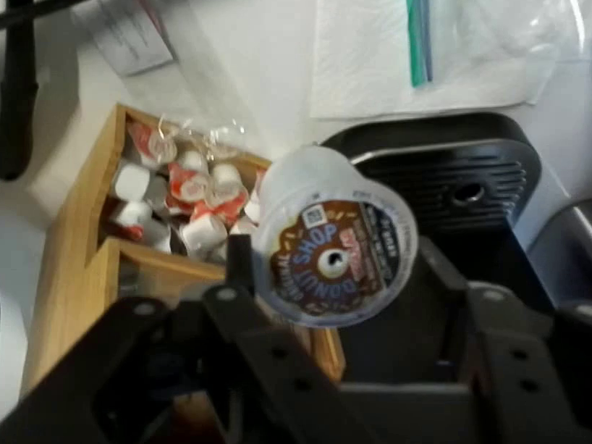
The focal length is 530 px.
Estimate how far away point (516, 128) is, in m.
0.44
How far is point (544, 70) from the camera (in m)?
0.41
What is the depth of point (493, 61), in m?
0.39
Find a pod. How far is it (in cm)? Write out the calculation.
Location: (331, 238)
Endpoints: (258, 225), (416, 256)
Size in pixels = sqrt((416 - 258)^2 + (256 - 225)^2) = 161 px
Real size ≈ 4.8 cm
Depth = focal length * real size / size in pixels = 530 * 4.8 / 161 = 15.8 cm
